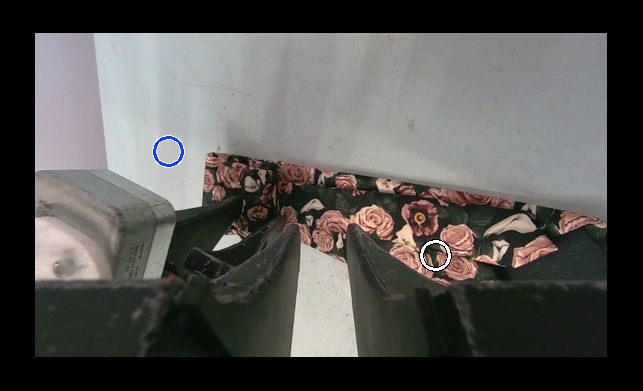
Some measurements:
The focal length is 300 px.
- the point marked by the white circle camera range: 177 millimetres.
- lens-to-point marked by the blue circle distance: 385 millimetres.
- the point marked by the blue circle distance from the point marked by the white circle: 352 millimetres.
